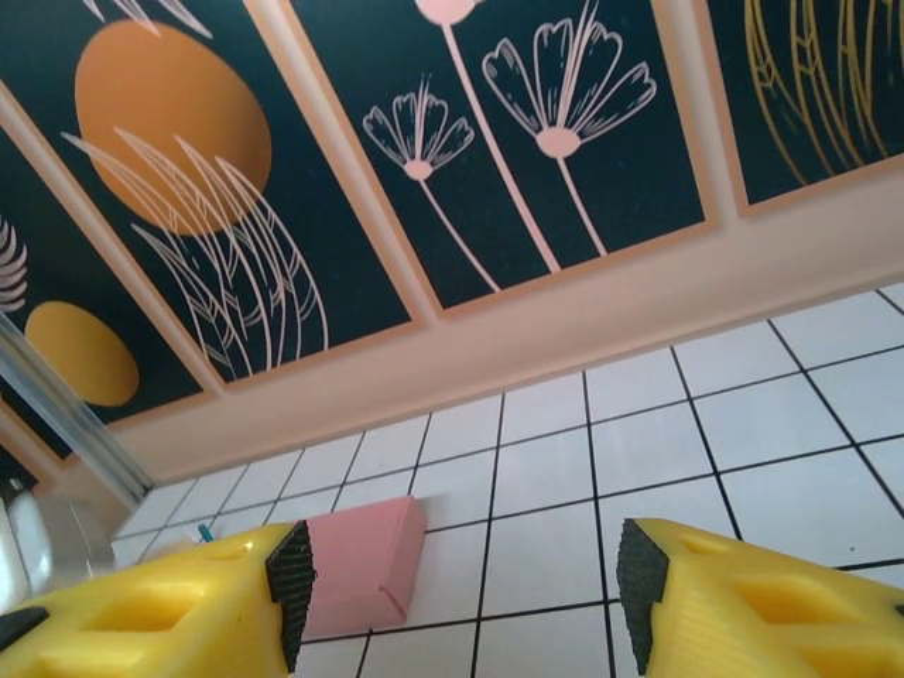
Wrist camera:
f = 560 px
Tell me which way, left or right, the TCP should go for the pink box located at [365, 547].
left
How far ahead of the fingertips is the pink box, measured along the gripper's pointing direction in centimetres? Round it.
29
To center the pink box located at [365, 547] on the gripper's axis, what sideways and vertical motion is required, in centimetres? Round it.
left 8; down 31
